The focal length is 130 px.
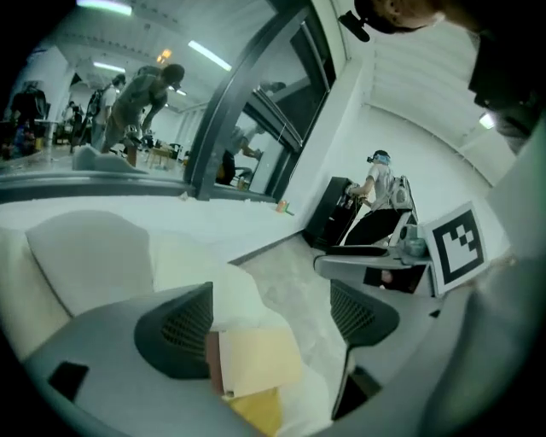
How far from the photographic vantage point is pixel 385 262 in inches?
3.82

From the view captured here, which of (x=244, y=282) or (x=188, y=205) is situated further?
(x=188, y=205)

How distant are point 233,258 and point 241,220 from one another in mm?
242

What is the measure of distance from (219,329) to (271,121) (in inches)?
43.61

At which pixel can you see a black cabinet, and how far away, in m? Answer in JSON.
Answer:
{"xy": [328, 214], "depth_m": 1.668}

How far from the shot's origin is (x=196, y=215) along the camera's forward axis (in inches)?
20.41

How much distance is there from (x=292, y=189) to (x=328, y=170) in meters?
0.601

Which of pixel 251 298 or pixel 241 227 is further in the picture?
pixel 241 227

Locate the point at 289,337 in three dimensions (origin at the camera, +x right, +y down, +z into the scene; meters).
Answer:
(0.049, 0.347, 0.302)

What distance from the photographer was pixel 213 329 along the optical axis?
259 millimetres

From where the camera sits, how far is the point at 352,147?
5.914ft

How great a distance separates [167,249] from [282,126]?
1.063m

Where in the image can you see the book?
(257, 358)

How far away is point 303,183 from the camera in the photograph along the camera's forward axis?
1.280 metres

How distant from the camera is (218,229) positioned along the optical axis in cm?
53.2

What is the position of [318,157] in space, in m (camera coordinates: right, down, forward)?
(0.457, -0.636, 1.172)

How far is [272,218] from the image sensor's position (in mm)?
972

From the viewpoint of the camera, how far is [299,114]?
95.7 cm

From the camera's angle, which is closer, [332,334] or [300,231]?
[332,334]
